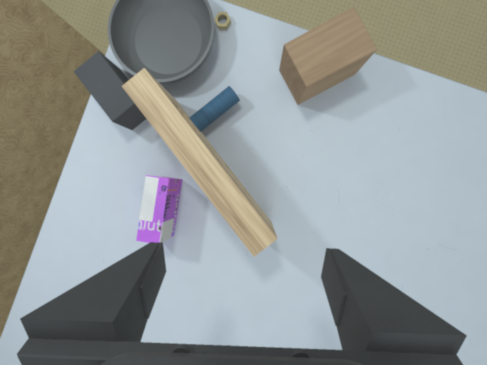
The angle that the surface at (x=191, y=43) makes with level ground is 0 degrees.
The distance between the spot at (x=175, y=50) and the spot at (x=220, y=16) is 64 mm.
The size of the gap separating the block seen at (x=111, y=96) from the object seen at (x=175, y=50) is 7 mm.
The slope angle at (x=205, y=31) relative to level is 39 degrees.
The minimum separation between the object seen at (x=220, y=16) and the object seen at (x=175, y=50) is 7 mm.
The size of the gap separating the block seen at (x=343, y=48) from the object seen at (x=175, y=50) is 74 mm.
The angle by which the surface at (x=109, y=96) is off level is 0 degrees.
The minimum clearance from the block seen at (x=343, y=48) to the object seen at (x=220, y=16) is 76 mm.
